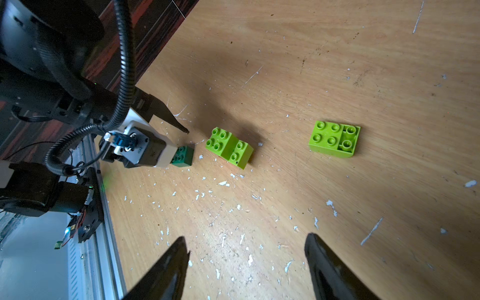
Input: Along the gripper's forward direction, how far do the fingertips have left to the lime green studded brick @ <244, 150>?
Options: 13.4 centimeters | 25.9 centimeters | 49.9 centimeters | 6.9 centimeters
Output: 13.4 centimeters
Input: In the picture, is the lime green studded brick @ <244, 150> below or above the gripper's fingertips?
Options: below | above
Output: above
